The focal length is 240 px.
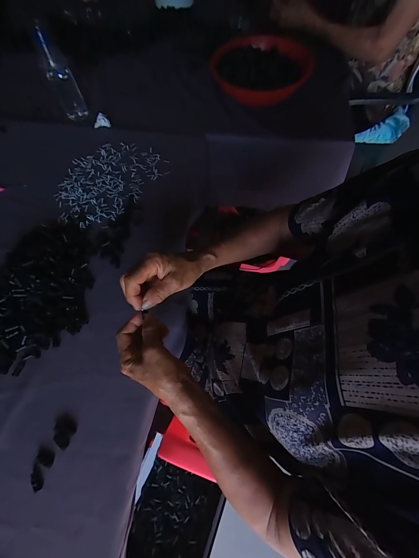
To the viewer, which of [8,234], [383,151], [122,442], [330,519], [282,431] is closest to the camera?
[330,519]

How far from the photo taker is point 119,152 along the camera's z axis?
0.587 meters

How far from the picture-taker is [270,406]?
0.288m

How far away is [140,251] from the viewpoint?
478 millimetres

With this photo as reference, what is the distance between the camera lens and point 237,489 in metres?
0.274

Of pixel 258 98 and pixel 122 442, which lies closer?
pixel 122 442

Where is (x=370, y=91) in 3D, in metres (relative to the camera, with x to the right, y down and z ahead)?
(0.467, -0.545, 0.699)

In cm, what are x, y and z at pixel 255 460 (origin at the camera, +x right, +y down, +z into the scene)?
(5.6, 22.3, 29.6)

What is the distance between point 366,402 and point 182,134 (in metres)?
0.653

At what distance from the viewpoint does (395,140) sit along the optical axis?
0.799m

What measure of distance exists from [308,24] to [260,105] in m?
0.215

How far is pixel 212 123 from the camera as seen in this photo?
0.699m

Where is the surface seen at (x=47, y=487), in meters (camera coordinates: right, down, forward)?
(-0.223, 0.289, 0.333)

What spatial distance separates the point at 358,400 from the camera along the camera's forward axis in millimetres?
199

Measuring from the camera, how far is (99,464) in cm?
34.2

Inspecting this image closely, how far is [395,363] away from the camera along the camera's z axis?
17.8 cm

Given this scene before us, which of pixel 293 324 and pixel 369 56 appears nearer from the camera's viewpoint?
pixel 293 324

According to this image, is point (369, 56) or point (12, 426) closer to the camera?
point (12, 426)

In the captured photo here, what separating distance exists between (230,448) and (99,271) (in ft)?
1.191

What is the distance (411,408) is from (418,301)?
7.5 cm

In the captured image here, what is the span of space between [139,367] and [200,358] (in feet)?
0.703

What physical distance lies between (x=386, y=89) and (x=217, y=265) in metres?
0.775

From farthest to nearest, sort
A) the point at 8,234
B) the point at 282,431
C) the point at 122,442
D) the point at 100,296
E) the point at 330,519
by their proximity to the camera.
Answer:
the point at 8,234 > the point at 100,296 > the point at 122,442 > the point at 282,431 > the point at 330,519
